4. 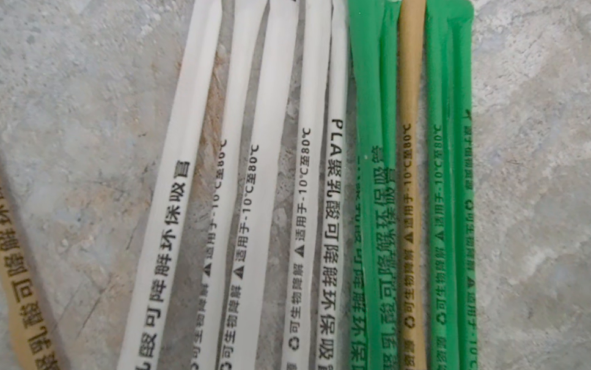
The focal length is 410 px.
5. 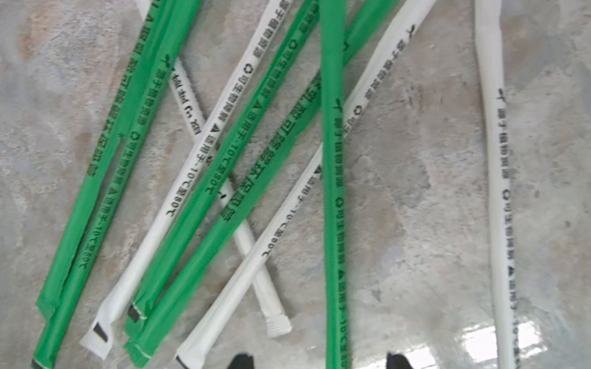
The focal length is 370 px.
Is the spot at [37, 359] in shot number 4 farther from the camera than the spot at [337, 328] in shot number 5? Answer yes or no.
No
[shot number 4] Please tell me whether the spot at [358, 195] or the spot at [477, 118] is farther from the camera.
The spot at [477, 118]
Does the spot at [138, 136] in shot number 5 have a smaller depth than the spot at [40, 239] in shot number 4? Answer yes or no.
No
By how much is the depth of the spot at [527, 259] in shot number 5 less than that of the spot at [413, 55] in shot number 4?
0.03 metres
